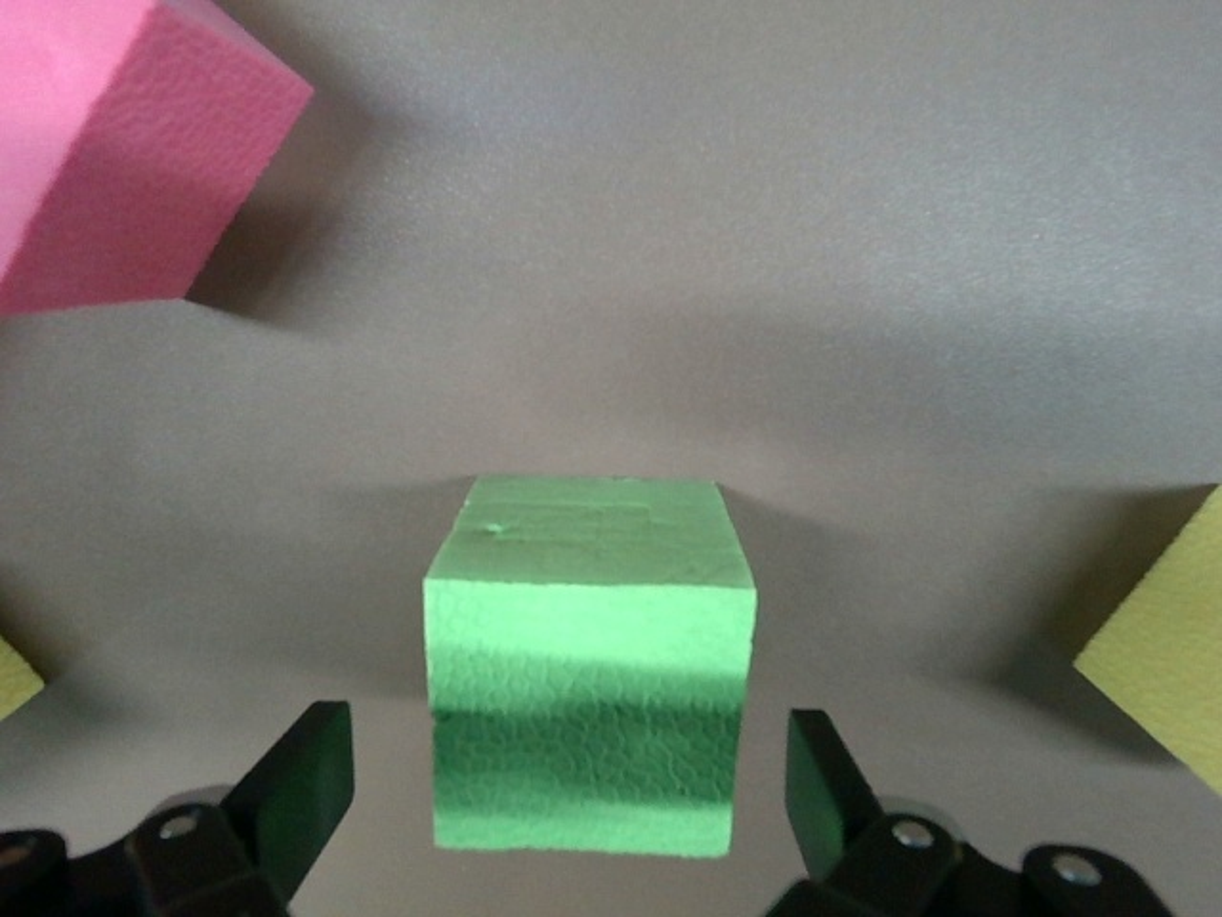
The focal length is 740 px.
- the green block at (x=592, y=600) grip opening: 0.060 m.
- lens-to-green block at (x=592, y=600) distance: 0.135 m.
